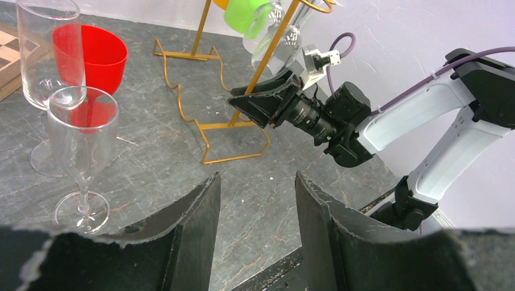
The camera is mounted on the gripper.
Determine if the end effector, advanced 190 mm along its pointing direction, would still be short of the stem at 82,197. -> no
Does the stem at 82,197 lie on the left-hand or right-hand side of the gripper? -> left
